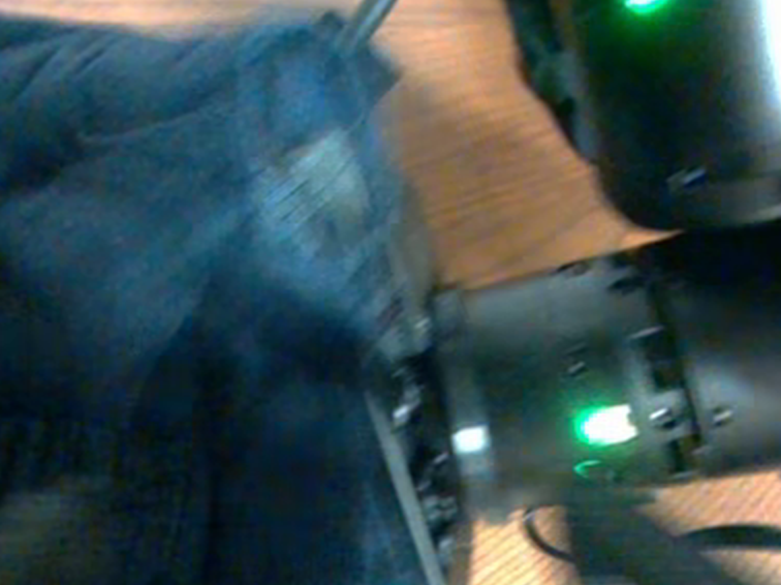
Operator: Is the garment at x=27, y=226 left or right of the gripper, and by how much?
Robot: left by 94 millimeters
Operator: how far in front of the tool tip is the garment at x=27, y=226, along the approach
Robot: 123 millimeters
